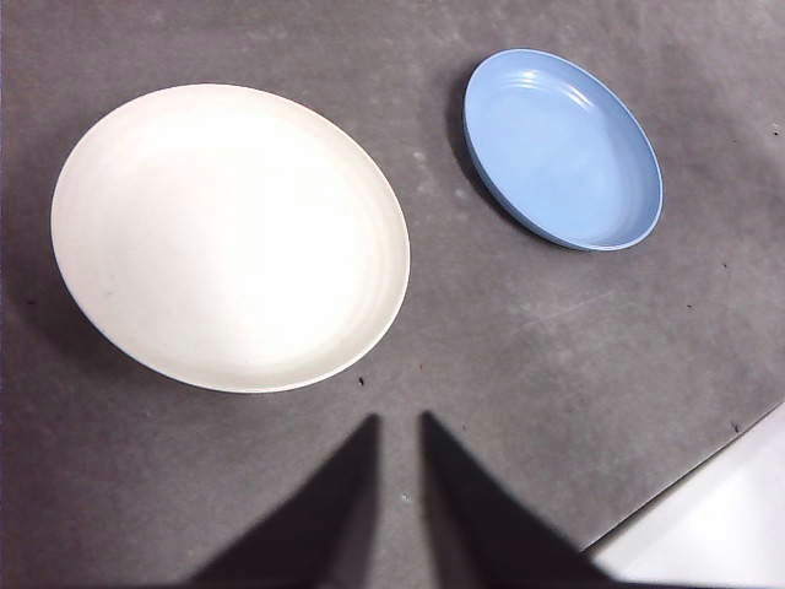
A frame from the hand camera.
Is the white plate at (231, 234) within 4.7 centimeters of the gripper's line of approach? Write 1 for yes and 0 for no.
0
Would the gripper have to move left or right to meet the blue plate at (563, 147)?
right
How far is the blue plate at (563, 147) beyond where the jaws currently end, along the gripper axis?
16.1 inches
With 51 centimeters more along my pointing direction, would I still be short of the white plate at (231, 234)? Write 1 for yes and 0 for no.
0
